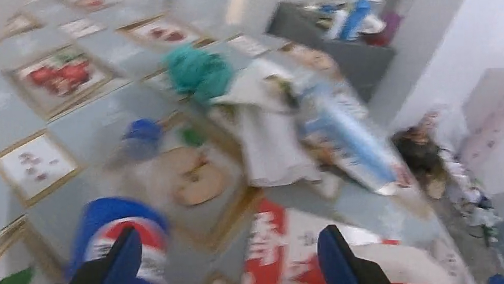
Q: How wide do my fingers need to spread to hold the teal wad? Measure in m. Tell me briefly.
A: I'd put it at 0.065 metres.
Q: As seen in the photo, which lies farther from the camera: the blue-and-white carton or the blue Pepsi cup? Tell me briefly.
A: The farther one is the blue-and-white carton.
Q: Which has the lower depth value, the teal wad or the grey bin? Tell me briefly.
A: The teal wad is closer.
